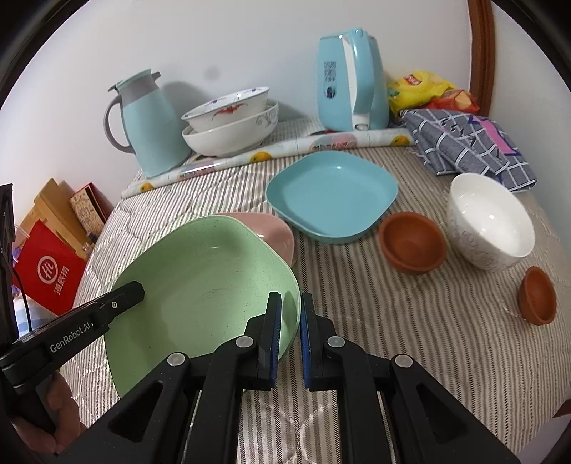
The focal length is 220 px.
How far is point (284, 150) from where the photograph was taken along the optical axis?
0.340 meters

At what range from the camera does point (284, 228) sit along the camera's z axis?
0.209 metres

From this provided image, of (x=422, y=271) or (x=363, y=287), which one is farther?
(x=363, y=287)

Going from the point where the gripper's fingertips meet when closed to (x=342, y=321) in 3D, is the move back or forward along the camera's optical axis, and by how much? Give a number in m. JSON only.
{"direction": "forward", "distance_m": 0.052}

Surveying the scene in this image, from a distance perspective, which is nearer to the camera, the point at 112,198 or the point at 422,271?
the point at 422,271

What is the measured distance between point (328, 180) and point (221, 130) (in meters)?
0.186

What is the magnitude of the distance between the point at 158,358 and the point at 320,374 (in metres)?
0.135

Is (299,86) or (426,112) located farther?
(299,86)

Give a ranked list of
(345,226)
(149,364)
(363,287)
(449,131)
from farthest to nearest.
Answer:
(449,131), (345,226), (363,287), (149,364)

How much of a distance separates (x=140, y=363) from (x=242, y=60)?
54.7 centimetres

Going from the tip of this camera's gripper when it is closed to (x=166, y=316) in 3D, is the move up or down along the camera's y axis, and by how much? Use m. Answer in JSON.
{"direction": "down", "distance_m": 0.021}

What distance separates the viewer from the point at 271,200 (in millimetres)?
256

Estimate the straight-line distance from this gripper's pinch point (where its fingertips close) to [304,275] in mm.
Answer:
89

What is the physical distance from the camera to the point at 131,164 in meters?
0.504

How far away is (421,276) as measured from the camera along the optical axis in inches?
7.57

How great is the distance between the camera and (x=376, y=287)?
0.640ft

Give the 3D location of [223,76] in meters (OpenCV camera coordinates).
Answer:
(-0.152, -0.379, 0.375)

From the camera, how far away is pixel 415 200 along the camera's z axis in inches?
9.95

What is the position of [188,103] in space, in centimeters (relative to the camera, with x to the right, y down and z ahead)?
(-24.6, -33.9, 41.1)

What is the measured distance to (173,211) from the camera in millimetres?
320

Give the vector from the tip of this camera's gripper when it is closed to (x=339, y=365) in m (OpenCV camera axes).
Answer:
(0.016, 0.007, -0.061)

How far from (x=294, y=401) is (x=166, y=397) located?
0.135 meters

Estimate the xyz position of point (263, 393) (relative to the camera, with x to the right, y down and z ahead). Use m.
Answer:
(-0.022, 0.125, 0.151)

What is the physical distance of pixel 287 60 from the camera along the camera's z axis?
0.361 metres

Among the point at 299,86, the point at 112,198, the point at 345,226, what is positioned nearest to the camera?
the point at 345,226

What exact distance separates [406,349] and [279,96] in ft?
1.734

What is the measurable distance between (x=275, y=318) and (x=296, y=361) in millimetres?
98
